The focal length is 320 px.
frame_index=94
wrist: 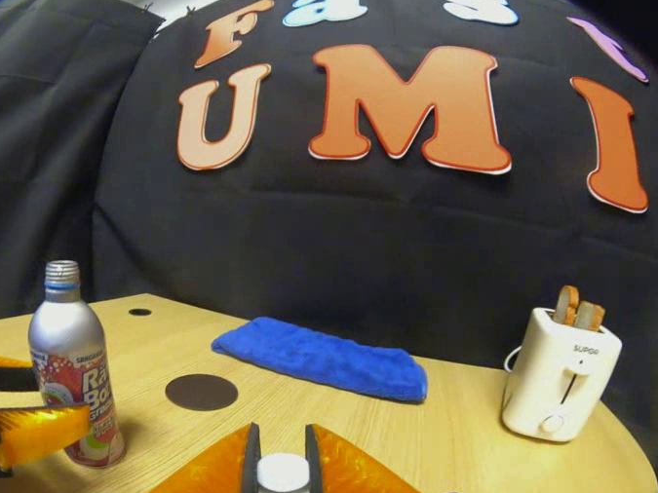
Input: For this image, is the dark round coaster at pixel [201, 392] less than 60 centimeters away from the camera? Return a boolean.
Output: true
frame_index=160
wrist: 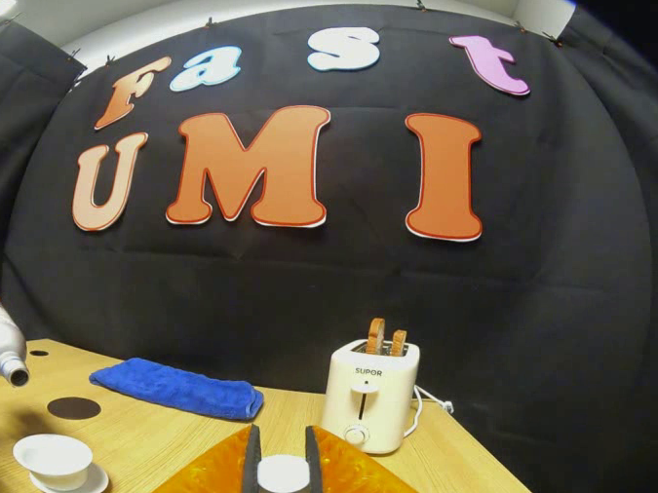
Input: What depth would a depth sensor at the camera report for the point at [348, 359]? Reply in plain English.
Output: Roughly 37.3 centimeters.
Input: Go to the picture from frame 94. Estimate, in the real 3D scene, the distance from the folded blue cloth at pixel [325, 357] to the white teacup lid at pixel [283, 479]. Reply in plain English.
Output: My estimate is 40.6 centimeters.
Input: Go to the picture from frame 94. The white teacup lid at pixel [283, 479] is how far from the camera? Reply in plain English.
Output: Estimated at 8.4 centimeters.
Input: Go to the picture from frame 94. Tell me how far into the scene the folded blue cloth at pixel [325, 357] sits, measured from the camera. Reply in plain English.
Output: That's 47.6 centimeters.
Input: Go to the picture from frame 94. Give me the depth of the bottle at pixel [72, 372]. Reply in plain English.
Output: Its depth is about 14.4 centimeters.
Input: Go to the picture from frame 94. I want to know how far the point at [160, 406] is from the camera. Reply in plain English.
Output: Maybe 27.6 centimeters.
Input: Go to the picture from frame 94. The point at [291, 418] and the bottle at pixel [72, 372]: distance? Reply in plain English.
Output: Best guess: 25.3 centimeters.
